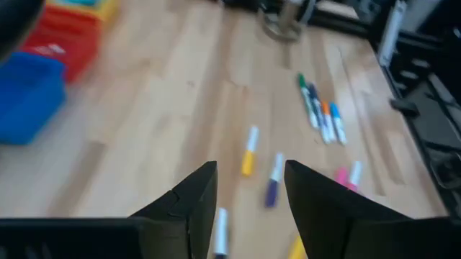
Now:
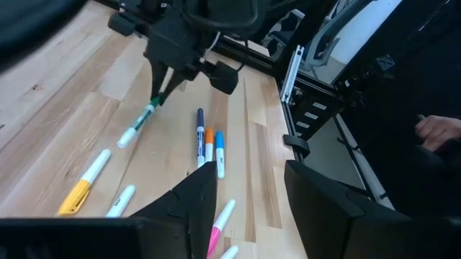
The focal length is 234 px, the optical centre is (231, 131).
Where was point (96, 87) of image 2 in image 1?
[228, 77]
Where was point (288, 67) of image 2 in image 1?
[385, 27]
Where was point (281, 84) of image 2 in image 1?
[376, 47]
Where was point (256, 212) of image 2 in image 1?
[380, 171]
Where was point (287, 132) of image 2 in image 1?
[392, 97]
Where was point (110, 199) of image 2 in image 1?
[268, 164]
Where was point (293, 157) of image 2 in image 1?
[403, 120]
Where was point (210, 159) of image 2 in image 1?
[331, 127]
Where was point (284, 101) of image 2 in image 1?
[384, 64]
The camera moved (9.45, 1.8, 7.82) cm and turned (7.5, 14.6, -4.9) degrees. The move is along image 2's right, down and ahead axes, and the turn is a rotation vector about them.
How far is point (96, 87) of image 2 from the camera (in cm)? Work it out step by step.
Match in image 1: (228, 77)
Lens distortion: small
Without the rotation = (228, 77) rotated by (-7.5, -14.6, 4.9) degrees = (171, 105)
Disparity in x = 171 - 96 = 75 px
Pixels from centre = 171 - 231 = -60 px
Depth = (focal length * move right - pixels from centre * move ahead) / disparity = (234 * 9.45 - (-60) * 7.82) / 75 = (2211.3 - (-469.2)) / 75 = 2680.5 / 75 = 35.7 cm
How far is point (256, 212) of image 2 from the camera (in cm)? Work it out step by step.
Match in image 1: (380, 171)
Lens distortion: small
Without the rotation = (380, 171) rotated by (-7.5, -14.6, 4.9) degrees = (305, 206)
Disparity in x = 305 - 256 = 49 px
Pixels from centre = 305 - 231 = 74 px
Depth = (focal length * move right - pixels from centre * move ahead) / disparity = (234 * 9.45 - 74 * 7.82) / 49 = (2211.3 - 578.68) / 49 = 1632.62 / 49 = 33.3 cm
